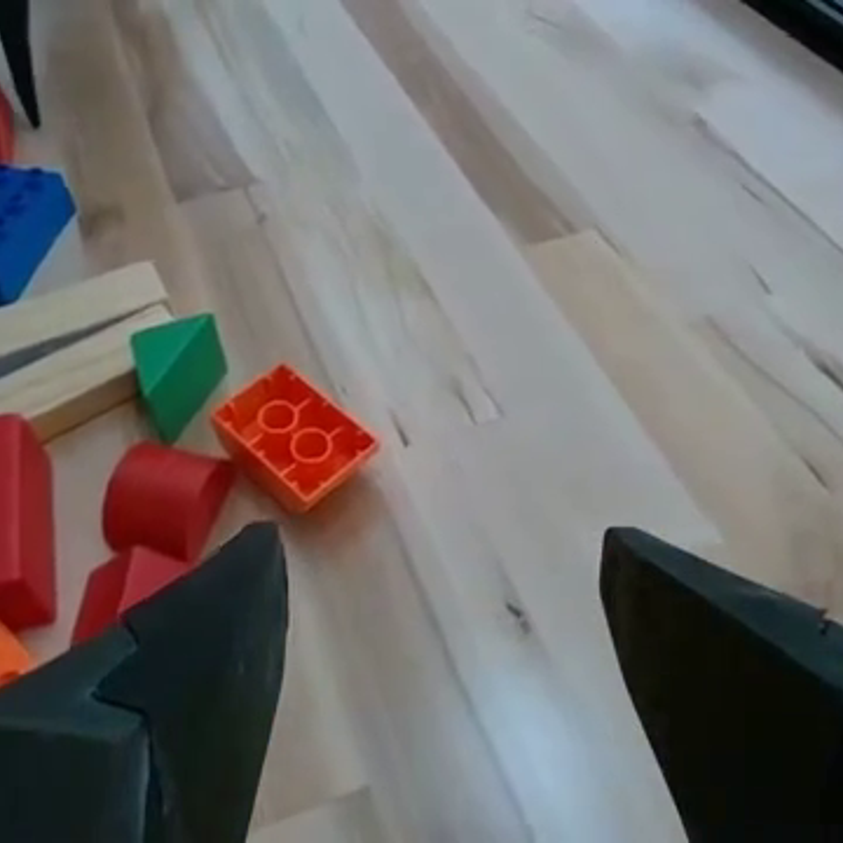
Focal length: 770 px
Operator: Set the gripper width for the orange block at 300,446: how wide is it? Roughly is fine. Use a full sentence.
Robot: Edge to edge, the orange block at 300,446 spans 35 mm.
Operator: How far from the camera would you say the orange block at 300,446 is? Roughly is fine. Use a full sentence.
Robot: The orange block at 300,446 appears at a camera distance of 246 mm.
